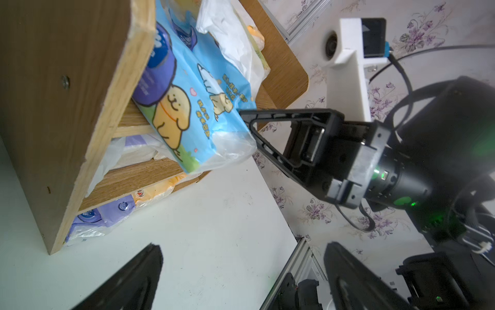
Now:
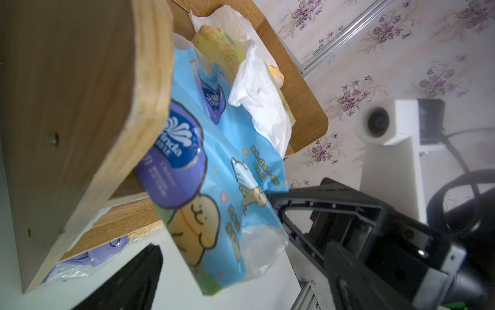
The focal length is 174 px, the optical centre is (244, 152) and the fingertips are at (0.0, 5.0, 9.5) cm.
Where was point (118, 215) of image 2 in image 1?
[123, 175]
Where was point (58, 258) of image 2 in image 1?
[78, 207]
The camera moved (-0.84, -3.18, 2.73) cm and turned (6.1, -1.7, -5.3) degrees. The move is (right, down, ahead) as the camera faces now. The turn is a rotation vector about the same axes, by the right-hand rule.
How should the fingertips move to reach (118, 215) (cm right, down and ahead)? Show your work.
In image 1: (123, 175)
Lens distortion: small, but non-square pixels can throw off triangulation
Estimated depth ≈ 21.2 cm
Right of the camera ≈ -15.5 cm
Down from the camera ≈ 7.1 cm
From the fingertips = (right, down, depth) - fingertips = (-15.5, 7.1, 21.2) - (0.0, 5.0, 9.5) = (-15.5, 2.1, 11.7) cm
Between the fingers? no
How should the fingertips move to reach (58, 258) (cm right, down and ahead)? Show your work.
In image 1: (78, 207)
Lens distortion: small
Without the rotation = (78, 207) rotated by (-6.1, 1.7, 5.3) degrees = (77, 210)
Shift in y = 210 - 258 = -48 px
Pixels from centre = 210 - 152 = 58 px
Depth = (focal length × move down - pixels from centre × move ahead) / shift = (174 × (-3.18) - 58 × 2.73) / (-48) = (-553.32 - 158.34) / (-48) = -711.66 / (-48) = 14.8 cm
Right of the camera ≈ -16.0 cm
Down from the camera ≈ 8.5 cm
From the fingertips = (right, down, depth) - fingertips = (-16.0, 8.5, 14.8) - (0.0, 5.0, 9.5) = (-16.0, 3.5, 5.3) cm
Between the fingers? no
